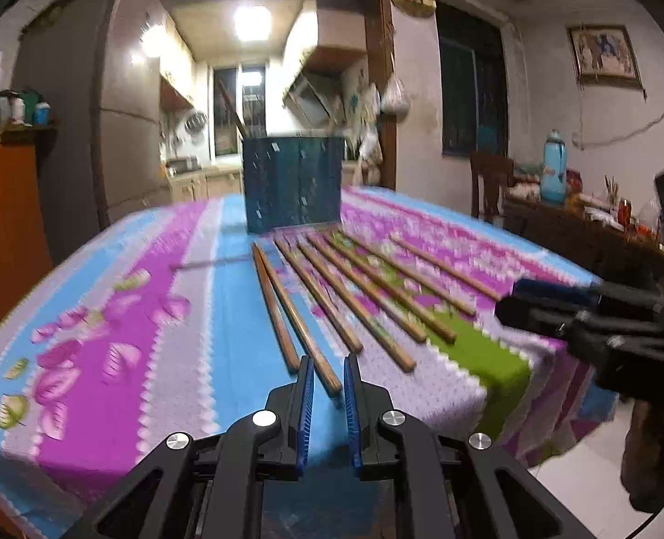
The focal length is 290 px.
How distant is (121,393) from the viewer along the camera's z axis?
0.115 m

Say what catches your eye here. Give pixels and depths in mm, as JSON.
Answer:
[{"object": "holder", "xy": [293, 187], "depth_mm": 377}, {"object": "chair", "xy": [490, 182], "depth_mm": 1789}]

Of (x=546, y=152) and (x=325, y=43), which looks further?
(x=325, y=43)

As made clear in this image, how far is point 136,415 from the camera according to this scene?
10.4 centimetres

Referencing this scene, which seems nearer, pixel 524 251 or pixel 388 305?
pixel 388 305

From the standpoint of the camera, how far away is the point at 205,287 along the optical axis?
0.237 m

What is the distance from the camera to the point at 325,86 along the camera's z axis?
209.1 centimetres

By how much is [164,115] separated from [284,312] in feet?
11.650

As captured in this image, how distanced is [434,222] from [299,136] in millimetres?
266

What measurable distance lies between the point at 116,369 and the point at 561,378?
1.015 feet

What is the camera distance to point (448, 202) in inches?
71.47

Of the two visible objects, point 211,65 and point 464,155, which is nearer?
point 464,155

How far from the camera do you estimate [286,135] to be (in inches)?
13.49

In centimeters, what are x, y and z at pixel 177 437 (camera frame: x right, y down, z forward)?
(-4.4, 4.7, 6.1)

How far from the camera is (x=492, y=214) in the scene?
1848 millimetres

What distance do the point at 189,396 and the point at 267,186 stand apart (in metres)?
0.302

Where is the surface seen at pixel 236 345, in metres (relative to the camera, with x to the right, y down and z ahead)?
(-0.059, 0.046, 0.163)

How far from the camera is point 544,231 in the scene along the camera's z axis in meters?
0.901
